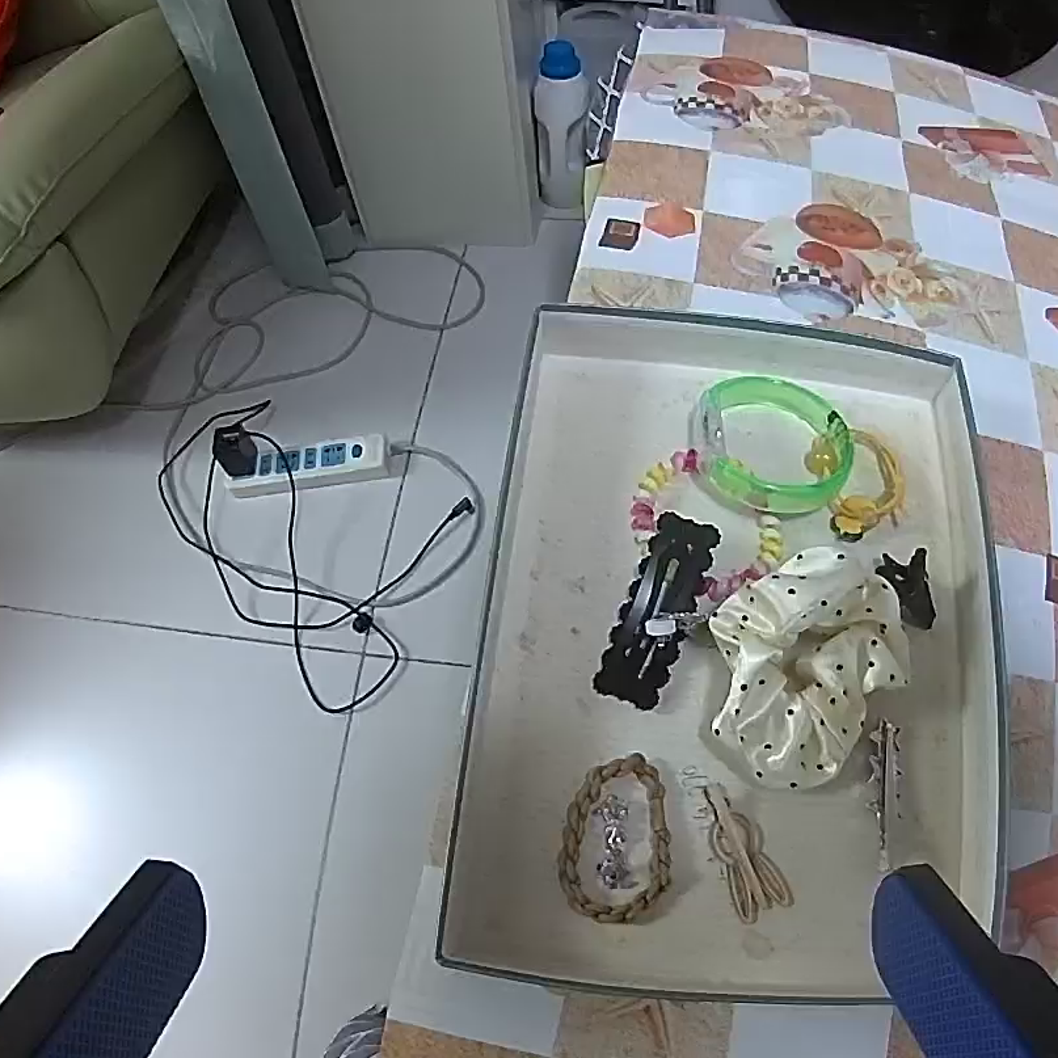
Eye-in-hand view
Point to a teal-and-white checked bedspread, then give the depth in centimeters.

There isn't a teal-and-white checked bedspread in this view.

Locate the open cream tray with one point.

(514, 658)

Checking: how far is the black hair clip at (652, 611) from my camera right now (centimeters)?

The black hair clip at (652, 611) lies at roughly 33.0cm from the camera.

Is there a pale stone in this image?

No.

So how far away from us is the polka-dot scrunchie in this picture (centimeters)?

Looking through the camera, the polka-dot scrunchie is about 30.2cm away.

